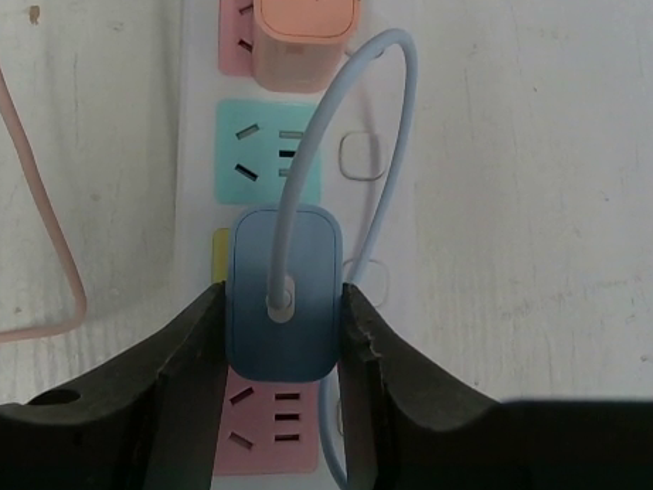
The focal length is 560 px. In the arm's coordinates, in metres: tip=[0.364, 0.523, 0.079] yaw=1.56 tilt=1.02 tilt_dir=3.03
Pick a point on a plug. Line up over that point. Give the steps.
Plug: pixel (305, 19)
Going straight down, the gripper lands at: (284, 298)
Offset right in the picture ≈ 0.002 m
Offset up in the picture ≈ 0.069 m
Picture right, in the arm's axes = (cos(yaw), sin(yaw)) = (cos(1.56), sin(1.56)) = (0.011, 1.000)
Picture up, in the arm's axes = (-sin(yaw), cos(yaw)) = (-1.000, 0.011)
Move = offset right × picture right + offset up × picture up = 0.002 × (0.011, 1.000) + 0.069 × (-1.000, 0.011) = (-0.069, 0.003) m
New position = tip + move = (0.364, 0.523) + (-0.069, 0.003) = (0.295, 0.526) m
Distance to move = √((-0.069)² + 0.003²) = 0.069 m
Already lined up (within 0.02 m)? 0.069 ≥ 0.02, so no
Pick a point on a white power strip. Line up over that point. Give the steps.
White power strip: pixel (368, 114)
Going straight down, the gripper lands at: (284, 298)
Offset right in the picture ≈ 0.032 m
Offset up in the picture ≈ 0.063 m
Picture right, in the arm's axes = (cos(yaw), sin(yaw)) = (cos(1.56), sin(1.56)) = (0.011, 1.000)
Picture up, in the arm's axes = (-sin(yaw), cos(yaw)) = (-1.000, 0.011)
Move = offset right × picture right + offset up × picture up = 0.032 × (0.011, 1.000) + 0.063 × (-1.000, 0.011) = (-0.063, 0.033) m
New position = tip + move = (0.364, 0.523) + (-0.063, 0.033) = (0.301, 0.556) m
Distance to move = √((-0.063)² + 0.033²) = 0.071 m
Already lined up (within 0.02 m)? 0.071 ≥ 0.02, so no
